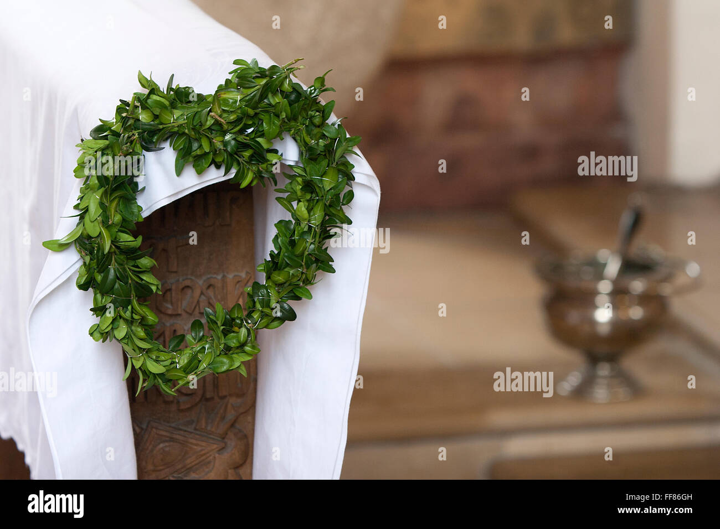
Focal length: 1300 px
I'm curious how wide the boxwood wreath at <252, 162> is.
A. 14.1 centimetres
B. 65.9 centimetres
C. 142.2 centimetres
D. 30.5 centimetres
D

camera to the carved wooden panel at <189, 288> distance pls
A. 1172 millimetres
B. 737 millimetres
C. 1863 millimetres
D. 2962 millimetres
A

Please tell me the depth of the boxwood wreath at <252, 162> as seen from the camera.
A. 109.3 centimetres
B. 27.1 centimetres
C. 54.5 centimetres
A

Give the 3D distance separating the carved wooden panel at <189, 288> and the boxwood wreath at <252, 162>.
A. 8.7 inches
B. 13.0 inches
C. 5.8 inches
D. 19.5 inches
C

